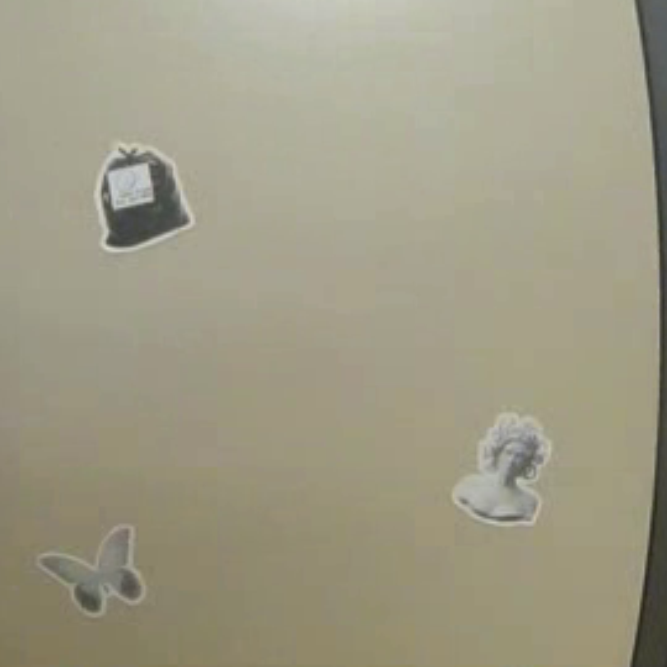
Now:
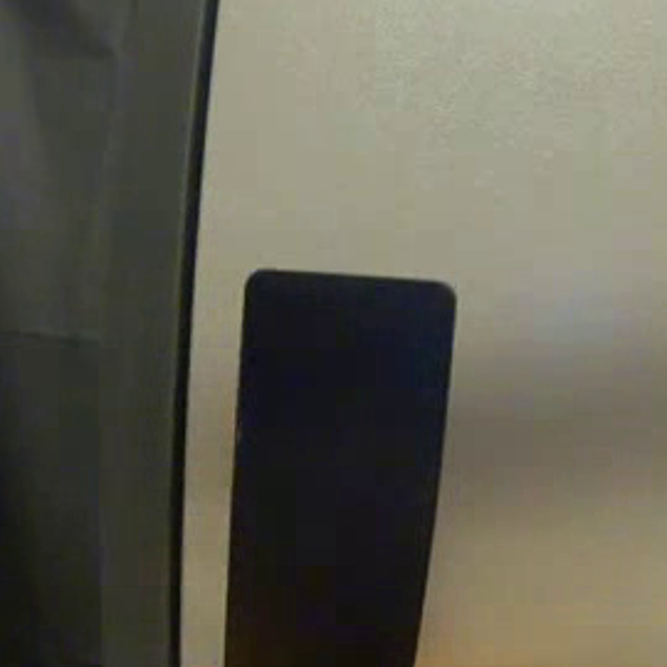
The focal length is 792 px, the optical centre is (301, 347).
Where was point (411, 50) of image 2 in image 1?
out of view
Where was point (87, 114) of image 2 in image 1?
out of view
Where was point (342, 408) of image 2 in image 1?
out of view
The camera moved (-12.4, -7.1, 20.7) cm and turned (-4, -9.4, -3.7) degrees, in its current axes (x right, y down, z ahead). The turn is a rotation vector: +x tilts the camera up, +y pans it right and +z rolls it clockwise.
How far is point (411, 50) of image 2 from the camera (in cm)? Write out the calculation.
In image 1: out of view, so can't triangulate
Depth by eye ~ 13.9 cm
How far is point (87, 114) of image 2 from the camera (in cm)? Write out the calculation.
In image 1: out of view, so can't triangulate
Depth by eye ~ 84.1 cm
